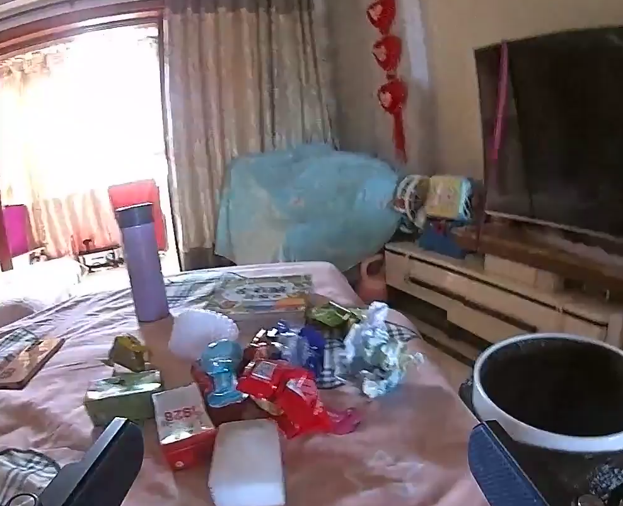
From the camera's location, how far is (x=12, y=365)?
478 millimetres

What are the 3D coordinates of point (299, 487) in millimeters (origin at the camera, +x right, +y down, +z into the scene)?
(-8, 158, 231)

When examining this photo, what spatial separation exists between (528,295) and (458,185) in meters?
0.568

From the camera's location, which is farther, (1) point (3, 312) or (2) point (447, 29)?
(2) point (447, 29)

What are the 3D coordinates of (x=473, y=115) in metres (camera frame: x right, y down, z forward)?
(0.724, -0.645, 1.587)

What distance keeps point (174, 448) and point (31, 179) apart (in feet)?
11.514

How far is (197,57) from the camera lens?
7.182ft

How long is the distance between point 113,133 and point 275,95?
153.5 centimetres

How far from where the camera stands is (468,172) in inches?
59.59

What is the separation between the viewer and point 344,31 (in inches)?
92.68

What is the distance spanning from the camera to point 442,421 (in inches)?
10.52

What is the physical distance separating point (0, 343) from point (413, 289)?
1.536 metres

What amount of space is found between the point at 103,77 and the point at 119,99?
0.261 m

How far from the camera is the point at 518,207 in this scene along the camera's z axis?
128.6 cm

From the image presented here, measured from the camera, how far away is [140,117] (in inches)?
117.47

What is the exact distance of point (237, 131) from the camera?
239.4cm

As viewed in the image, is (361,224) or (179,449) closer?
(179,449)

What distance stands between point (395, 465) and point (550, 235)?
48.23 inches

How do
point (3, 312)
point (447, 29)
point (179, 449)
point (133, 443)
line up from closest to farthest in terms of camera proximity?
point (133, 443)
point (179, 449)
point (3, 312)
point (447, 29)

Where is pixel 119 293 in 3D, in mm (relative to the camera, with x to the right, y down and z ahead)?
(-421, 78, 780)

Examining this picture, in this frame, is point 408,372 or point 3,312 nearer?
point 408,372

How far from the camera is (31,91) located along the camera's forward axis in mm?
2561

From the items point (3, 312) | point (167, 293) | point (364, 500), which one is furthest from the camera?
point (3, 312)
